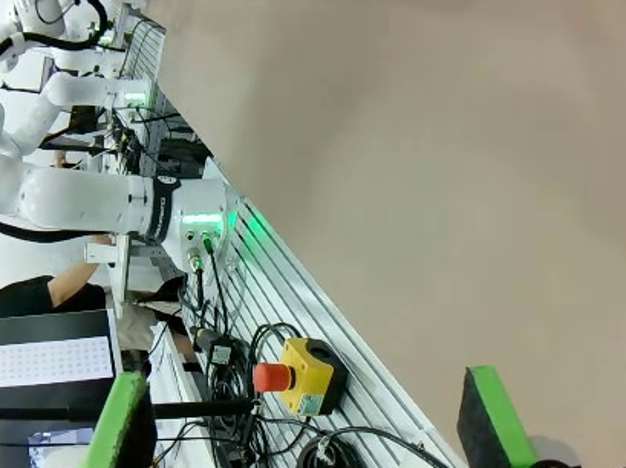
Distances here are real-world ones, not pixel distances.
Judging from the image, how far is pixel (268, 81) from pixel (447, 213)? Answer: 12.7 in
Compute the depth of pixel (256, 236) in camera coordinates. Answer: 37.2 in
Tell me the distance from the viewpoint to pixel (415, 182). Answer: 13.9 in
